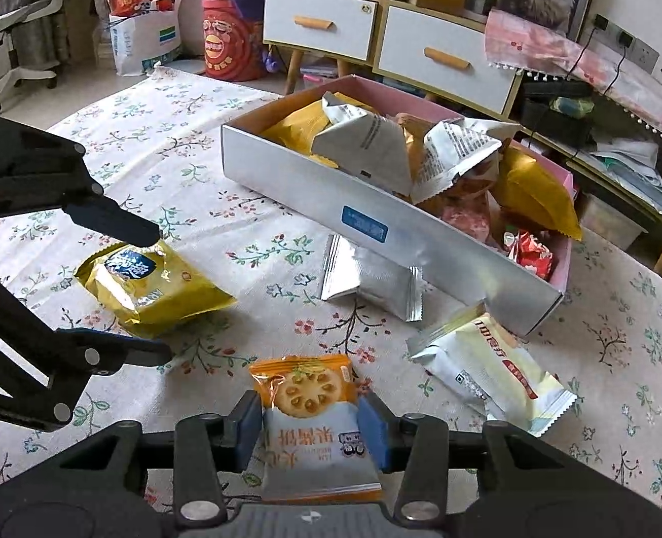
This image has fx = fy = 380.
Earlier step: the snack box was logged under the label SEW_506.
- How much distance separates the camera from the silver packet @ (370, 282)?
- 20.7 cm
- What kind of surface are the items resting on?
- A table with a floral cloth
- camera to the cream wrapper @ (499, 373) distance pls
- 17.9 cm
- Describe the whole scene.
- Several wrapped snack packets lie on a white cloth printed with small flowers and branches, next to an open box filled with more packets. Black gripper jaws reach in from the left and from the bottom, with an orange and white packet between the lower pair. Behind the table are drawers with wooden handles, a red container and some bags.
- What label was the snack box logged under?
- SEW_506
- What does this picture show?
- Black robot grippers are positioned around individually wrapped snacks on a flower-patterned tablecloth, with an open box of more snacks nearby.
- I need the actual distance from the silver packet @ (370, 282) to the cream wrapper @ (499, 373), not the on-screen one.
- 8.7 cm
